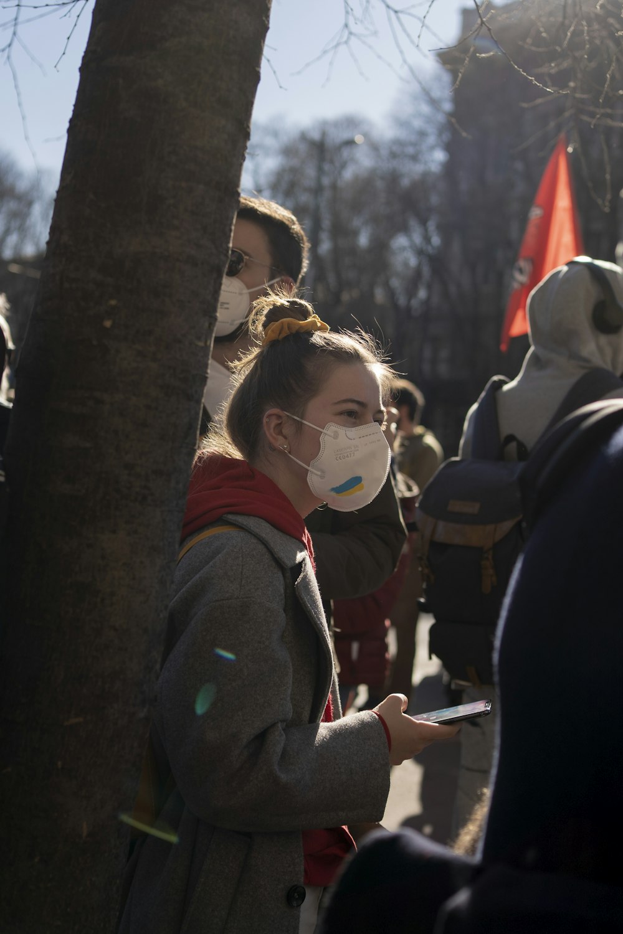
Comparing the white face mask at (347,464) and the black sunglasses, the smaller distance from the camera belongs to the white face mask.
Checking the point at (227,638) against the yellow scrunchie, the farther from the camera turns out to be the yellow scrunchie.
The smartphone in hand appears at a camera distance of 180cm.
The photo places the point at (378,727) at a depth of 174cm.
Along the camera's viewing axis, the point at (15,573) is 149cm out.
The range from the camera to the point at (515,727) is 125cm.
